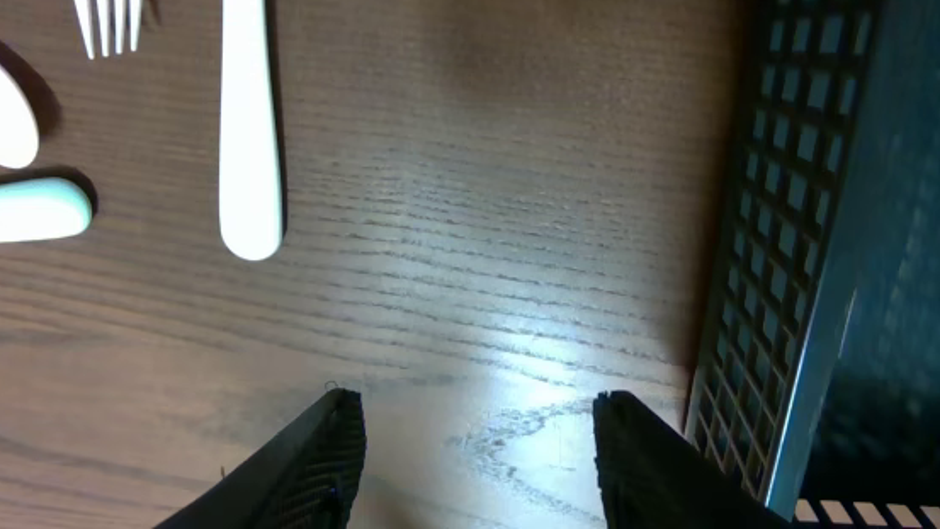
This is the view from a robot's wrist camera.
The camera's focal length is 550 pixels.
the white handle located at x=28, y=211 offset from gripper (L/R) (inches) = left: 6.3
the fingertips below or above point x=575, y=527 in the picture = above
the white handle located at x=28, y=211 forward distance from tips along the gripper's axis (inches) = 4.2
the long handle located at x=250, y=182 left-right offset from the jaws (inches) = left: 3.0
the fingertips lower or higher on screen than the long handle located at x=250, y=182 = lower
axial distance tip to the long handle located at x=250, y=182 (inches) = 4.2
